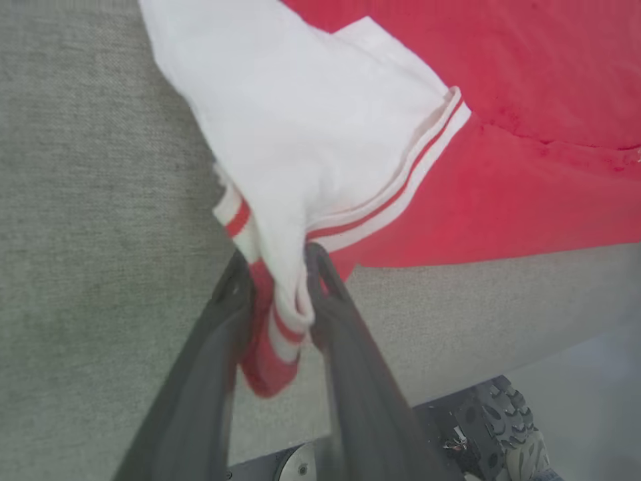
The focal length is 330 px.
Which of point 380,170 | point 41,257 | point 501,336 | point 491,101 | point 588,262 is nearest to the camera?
point 41,257

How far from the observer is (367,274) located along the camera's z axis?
17.2cm

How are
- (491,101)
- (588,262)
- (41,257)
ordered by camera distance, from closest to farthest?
(41,257)
(491,101)
(588,262)

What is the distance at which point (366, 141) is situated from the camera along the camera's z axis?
148mm

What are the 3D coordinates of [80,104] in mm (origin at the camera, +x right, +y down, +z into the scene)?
(-84, -48, 106)

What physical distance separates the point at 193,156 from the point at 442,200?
0.423 ft

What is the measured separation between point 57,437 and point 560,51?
35.5cm

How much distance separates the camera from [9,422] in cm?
10.3

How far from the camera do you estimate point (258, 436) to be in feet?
0.530

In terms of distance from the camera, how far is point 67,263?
0.108 meters

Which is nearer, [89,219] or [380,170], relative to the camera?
[89,219]

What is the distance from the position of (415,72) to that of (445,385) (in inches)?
7.52

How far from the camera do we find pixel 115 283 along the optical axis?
11.6 cm

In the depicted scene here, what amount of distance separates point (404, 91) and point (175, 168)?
0.371 ft

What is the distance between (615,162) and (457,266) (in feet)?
0.636

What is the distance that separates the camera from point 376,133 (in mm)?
151

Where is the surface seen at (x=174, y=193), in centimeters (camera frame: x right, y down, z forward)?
(-5.7, -1.8, 12.3)

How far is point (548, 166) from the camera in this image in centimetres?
22.3

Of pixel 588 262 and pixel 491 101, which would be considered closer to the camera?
pixel 491 101

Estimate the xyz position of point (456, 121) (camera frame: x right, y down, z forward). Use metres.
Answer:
(0.074, -0.065, 0.181)

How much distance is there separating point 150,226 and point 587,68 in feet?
1.055

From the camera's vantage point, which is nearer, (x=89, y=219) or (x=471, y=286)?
(x=89, y=219)

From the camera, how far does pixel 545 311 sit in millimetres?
263
